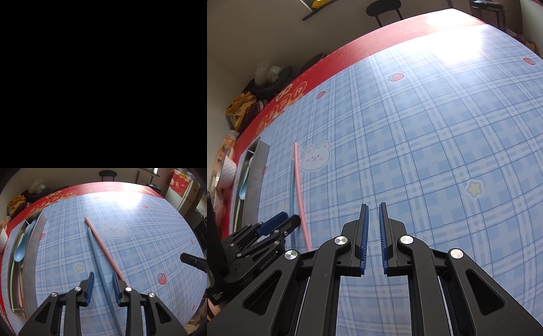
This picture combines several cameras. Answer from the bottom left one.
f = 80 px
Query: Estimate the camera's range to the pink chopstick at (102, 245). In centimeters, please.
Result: Roughly 14.8 cm
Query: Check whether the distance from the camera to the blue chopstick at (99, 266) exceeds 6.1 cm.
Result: Yes
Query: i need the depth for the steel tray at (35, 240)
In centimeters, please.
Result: Roughly 13.4 cm
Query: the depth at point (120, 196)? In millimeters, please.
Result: Roughly 244 mm
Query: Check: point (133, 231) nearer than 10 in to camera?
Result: Yes
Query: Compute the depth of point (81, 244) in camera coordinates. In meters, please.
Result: Roughly 0.152 m
